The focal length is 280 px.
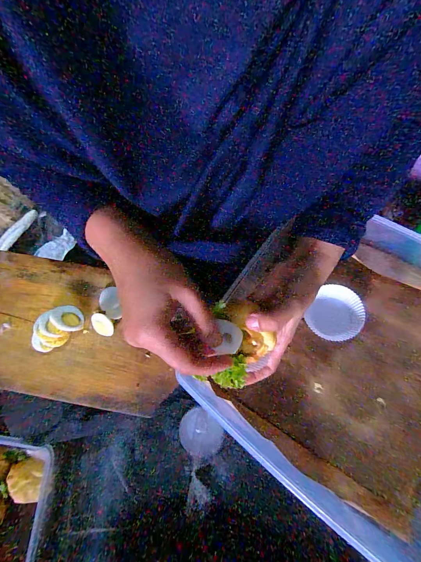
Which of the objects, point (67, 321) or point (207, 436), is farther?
point (207, 436)

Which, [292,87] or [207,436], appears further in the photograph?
[207,436]

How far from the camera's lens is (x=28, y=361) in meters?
0.368

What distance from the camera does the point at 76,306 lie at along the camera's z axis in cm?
38.0

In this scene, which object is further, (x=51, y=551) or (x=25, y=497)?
(x=25, y=497)

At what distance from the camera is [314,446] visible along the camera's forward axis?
34.6cm

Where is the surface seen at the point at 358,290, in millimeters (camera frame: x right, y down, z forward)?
(189, 12, 361)

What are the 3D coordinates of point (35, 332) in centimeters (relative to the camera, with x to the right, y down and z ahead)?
(-22.0, 6.4, 35.4)

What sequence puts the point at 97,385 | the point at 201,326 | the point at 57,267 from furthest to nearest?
the point at 57,267 → the point at 97,385 → the point at 201,326

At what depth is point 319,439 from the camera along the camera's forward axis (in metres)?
0.347

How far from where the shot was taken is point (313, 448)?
34.5 centimetres

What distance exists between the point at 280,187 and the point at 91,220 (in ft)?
0.610

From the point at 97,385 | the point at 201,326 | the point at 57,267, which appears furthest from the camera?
the point at 57,267

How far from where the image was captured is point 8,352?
1.207 feet

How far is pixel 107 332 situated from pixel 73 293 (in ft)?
0.251

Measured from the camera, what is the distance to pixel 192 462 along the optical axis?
42.1cm

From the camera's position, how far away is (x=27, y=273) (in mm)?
395

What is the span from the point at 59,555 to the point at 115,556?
7.2cm

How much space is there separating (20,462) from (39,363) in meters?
0.184

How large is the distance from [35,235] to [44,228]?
0.065ft

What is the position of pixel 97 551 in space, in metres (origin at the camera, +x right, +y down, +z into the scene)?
(-0.152, 0.364, 0.380)

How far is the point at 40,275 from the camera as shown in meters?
0.394

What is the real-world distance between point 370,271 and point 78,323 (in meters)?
0.384
